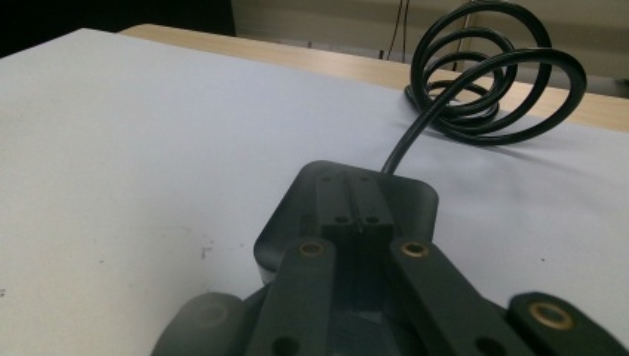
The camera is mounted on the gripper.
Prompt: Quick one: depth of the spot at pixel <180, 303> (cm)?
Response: 16.1

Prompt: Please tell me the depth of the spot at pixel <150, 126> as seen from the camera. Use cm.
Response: 28.1

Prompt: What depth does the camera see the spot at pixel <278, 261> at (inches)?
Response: 3.6

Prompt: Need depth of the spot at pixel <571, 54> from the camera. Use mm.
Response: 1118

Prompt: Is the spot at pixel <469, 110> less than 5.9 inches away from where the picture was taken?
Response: No

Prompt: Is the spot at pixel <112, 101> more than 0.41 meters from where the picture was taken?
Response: No

